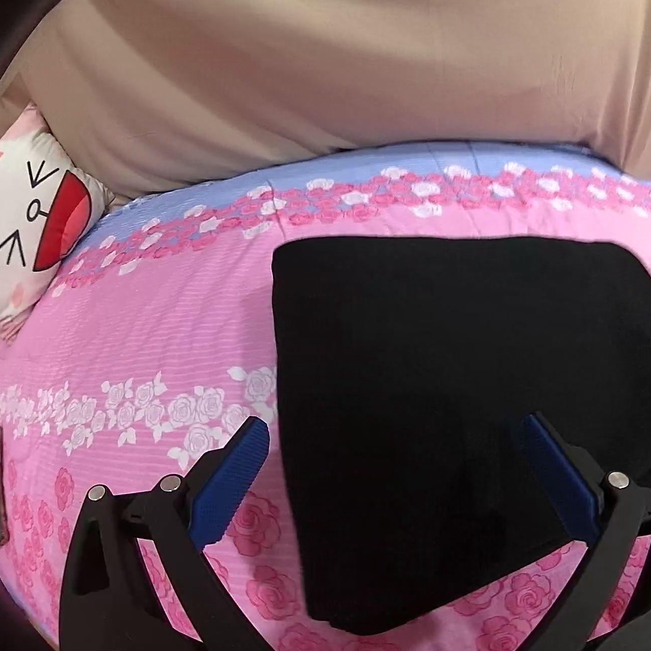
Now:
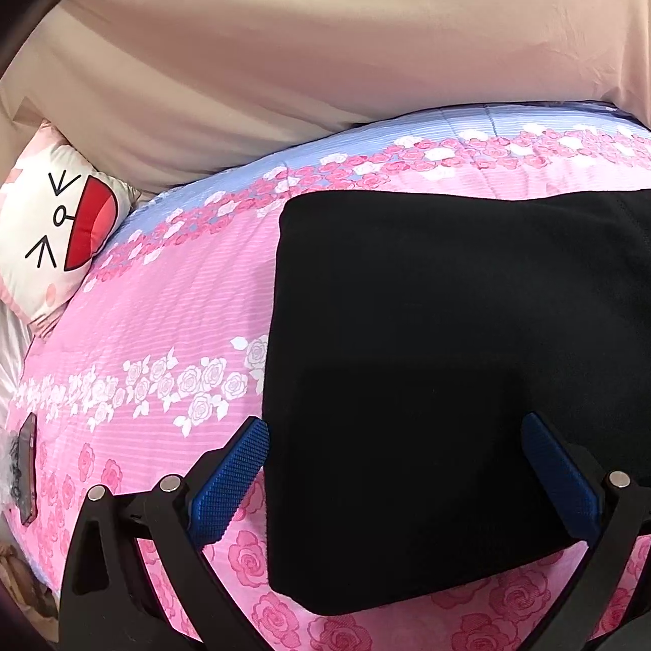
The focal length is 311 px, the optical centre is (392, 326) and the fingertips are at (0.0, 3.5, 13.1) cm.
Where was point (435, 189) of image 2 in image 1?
[424, 226]
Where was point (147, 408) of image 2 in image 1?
[133, 436]
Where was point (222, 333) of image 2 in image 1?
[217, 361]
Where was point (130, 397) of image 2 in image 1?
[112, 422]
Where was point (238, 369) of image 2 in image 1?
[238, 400]
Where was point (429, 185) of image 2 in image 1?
[418, 222]
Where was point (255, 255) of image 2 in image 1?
[246, 280]
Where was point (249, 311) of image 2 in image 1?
[245, 340]
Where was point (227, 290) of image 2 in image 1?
[219, 315]
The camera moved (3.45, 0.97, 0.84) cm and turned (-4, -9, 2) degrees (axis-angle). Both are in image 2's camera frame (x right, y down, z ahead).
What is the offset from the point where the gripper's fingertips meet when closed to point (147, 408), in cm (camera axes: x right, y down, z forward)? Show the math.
Match in image 1: (133, 436)
Lens distortion: large, but it has little effect on this depth
With the camera's turn undone = (133, 436) rotated by (4, 9, -2) degrees = (214, 409)
Shift in x = 214 − 147 = 67 px
Pixels from centre = 214 − 392 = -178 px
Depth = (focal length × move right − pixels from centre × move ahead) / shift = (311 × 3.45 − (-178) × 0.84) / 67 = (1072.95 − (-149.52)) / 67 = 1222.47 / 67 = 18.2 cm
Right of the camera ≈ -19.4 cm
Down from the camera ≈ 6.5 cm
From the fingertips = (right, down, depth) − fingertips = (-19.4, 6.5, 18.2) − (0.0, 3.5, 13.1) = (-19.4, 3.0, 5.1) cm
Between the fingers? no
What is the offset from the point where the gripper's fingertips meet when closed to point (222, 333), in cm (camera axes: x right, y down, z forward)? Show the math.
Match in image 1: (217, 361)
Lens distortion: large, but it has little effect on this depth
With the camera's turn undone = (217, 361) rotated by (4, 9, -2) degrees = (278, 342)
Shift in x = 278 − 222 = 56 px
Pixels from centre = 278 − 392 = -114 px
Depth = (focal length × move right − pixels from centre × move ahead) / shift = (311 × 3.45 − (-114) × 0.84) / 56 = (1072.95 − (-95.76)) / 56 = 1168.71 / 56 = 20.9 cm
Right of the camera ≈ -12.8 cm
Down from the camera ≈ 0.5 cm
From the fingertips = (right, down, depth) − fingertips = (-12.8, 0.5, 20.9) − (0.0, 3.5, 13.1) = (-12.8, -3.0, 7.8) cm
Between the fingers? no
